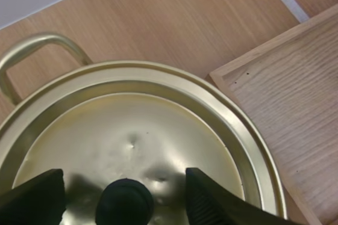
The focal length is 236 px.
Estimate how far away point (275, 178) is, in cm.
13.0
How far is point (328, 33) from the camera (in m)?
0.226
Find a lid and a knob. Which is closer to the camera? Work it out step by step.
Lid: at (134, 126), depth ≈ 14.1 cm
Knob: at (124, 212), depth ≈ 10.2 cm
Comparison: 10.2 < 14.1
Answer: knob
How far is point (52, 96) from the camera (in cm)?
14.0
